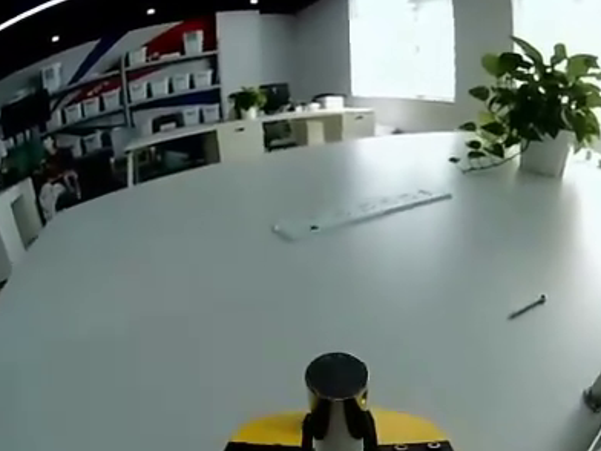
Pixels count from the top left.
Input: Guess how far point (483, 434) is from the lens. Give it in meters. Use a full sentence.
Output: Measured from the camera, point (483, 434) is 0.132 m away.
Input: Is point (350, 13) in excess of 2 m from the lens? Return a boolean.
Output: True
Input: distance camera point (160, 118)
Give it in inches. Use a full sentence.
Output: Point (160, 118) is at a depth of 181.3 in.
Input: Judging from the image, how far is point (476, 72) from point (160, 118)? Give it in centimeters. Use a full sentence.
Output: Taking depth into account, point (476, 72) and point (160, 118) are 433.6 cm apart.
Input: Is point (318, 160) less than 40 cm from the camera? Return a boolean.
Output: False
